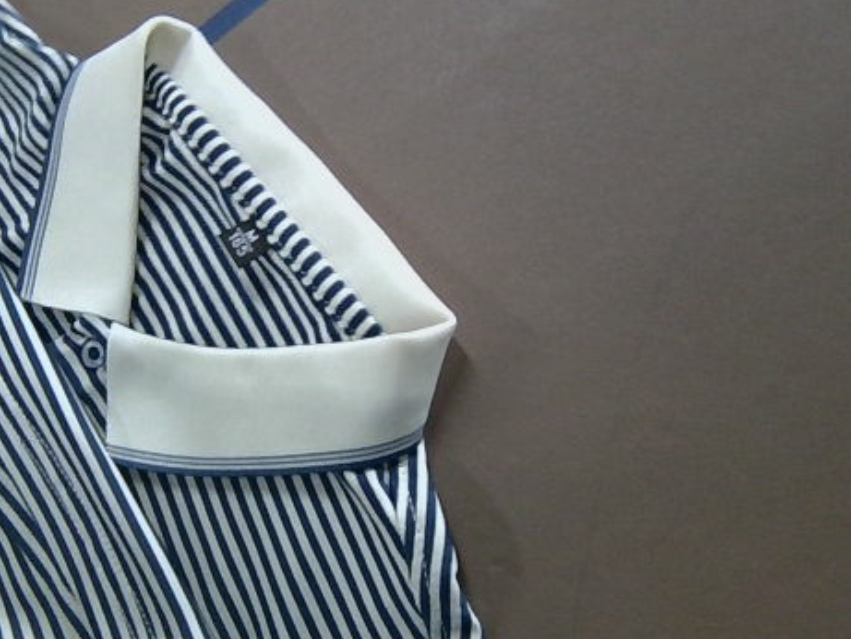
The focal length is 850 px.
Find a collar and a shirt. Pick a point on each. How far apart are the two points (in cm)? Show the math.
Collar: at (192, 409), depth ≈ 28.9 cm
Shirt: at (115, 556), depth ≈ 28.8 cm
Offset across the image ≈ 5.6 cm
Depth offset = 28.9 - 28.8 = 0.1 cm
Straight-line distance = √(offset across the image² + depth offset²) = √(5.6² + 0.1²) = 5.6 cm
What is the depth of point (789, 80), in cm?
25.8
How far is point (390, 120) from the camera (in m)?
0.294
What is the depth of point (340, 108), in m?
0.301
